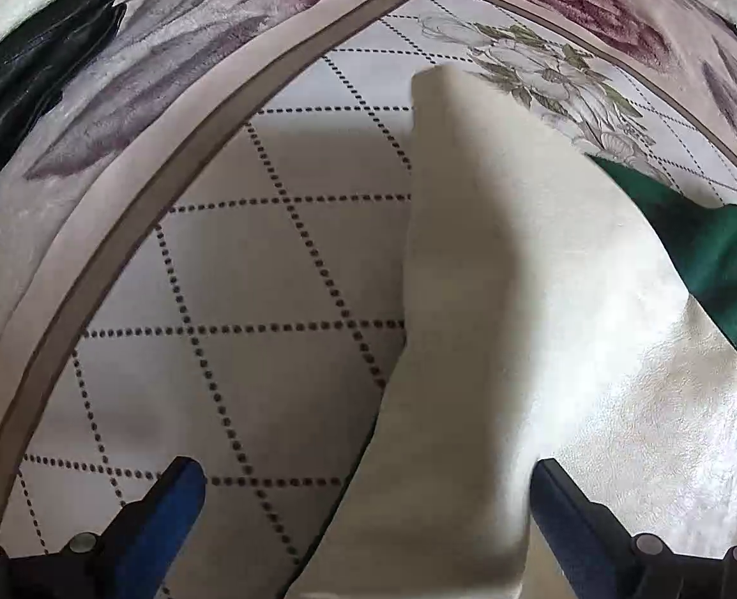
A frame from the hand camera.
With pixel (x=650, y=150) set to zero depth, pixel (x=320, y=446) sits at -6 centimetres.
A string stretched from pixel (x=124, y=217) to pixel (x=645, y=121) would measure 33 centimetres.
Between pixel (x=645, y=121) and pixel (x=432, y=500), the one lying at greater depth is pixel (x=645, y=121).
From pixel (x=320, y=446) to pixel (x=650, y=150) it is 26 centimetres.
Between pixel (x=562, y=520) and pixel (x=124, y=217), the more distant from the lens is pixel (x=124, y=217).
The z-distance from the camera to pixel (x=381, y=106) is 19 centimetres.
